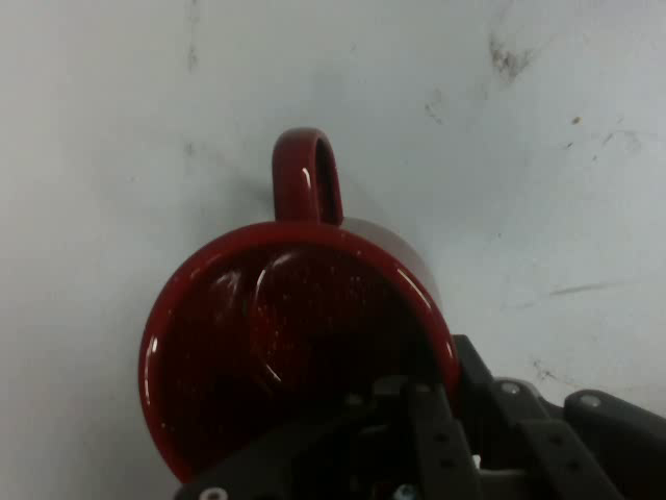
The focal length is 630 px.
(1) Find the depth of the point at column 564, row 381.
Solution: approximately 10.4 inches
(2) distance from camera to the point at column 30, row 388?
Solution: approximately 11.9 inches
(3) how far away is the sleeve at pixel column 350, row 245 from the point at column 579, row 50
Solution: not in this picture
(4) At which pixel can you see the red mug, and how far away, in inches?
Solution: column 281, row 345, 8.8 inches
